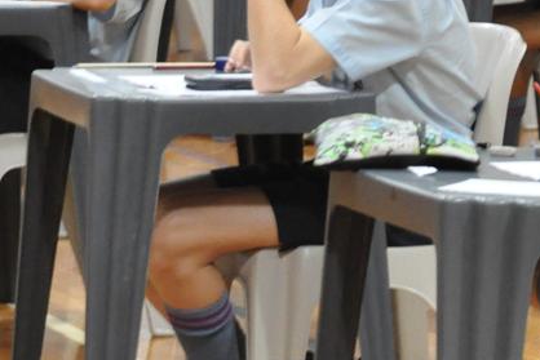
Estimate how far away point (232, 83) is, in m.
5.225
